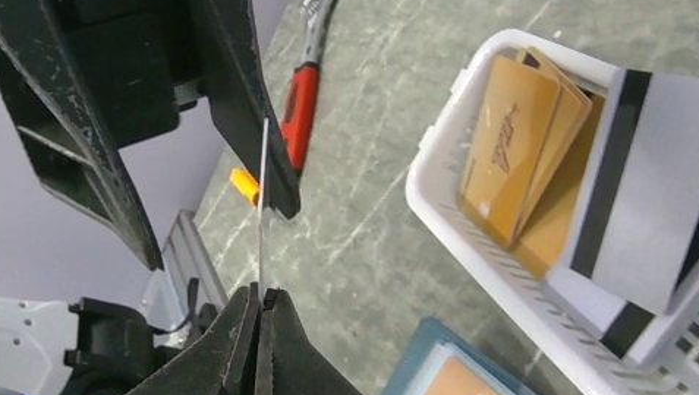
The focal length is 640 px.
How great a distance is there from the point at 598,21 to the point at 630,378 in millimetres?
187

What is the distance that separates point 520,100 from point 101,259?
2.039 feet

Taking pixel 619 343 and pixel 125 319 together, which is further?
pixel 125 319

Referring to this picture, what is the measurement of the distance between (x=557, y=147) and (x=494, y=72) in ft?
0.204

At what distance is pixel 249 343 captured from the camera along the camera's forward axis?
0.104m

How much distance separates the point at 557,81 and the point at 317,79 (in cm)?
32.2

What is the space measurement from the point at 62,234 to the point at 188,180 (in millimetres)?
167

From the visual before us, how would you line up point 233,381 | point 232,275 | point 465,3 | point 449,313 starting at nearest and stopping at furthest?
point 233,381 → point 449,313 → point 465,3 → point 232,275

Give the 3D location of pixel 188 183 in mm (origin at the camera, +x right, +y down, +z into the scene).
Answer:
(-203, -17, 784)

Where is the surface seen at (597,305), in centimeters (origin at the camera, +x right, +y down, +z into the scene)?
(10.1, 4.4, 27.0)

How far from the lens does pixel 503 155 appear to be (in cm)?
33.0

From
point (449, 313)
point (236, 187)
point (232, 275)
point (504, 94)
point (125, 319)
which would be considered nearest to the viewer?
point (504, 94)

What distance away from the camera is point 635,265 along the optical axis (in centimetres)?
25.6

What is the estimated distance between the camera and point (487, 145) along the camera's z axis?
34.3 cm

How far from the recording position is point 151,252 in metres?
0.183

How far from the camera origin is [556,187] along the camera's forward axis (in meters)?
0.307

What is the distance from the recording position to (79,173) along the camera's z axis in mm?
222

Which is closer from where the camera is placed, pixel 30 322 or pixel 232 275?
pixel 30 322

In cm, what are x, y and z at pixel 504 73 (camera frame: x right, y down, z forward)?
(7.7, -6.2, 33.1)

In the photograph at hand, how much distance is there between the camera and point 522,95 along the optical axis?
31.7 cm

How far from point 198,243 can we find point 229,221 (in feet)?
0.234

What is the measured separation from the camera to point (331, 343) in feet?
1.489

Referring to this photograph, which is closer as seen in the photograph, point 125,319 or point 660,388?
point 660,388
